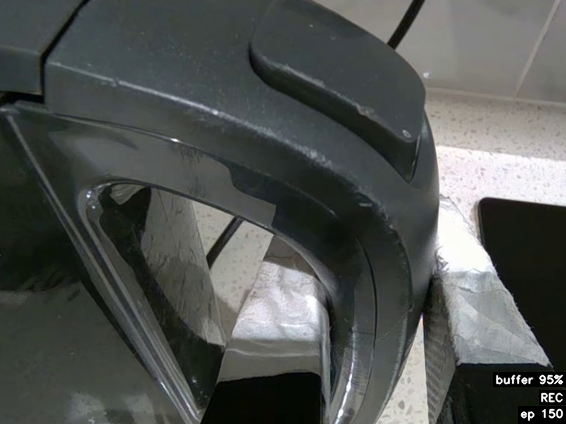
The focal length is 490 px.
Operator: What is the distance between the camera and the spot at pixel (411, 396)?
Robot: 10.3 inches.
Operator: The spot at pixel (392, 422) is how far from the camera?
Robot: 10.0 inches.
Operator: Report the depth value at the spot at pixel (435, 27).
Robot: 12.8 inches.
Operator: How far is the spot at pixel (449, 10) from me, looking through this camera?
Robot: 12.4 inches.
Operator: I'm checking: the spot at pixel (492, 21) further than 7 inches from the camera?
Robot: Yes.
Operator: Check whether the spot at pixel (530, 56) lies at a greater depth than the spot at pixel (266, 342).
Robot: Yes.
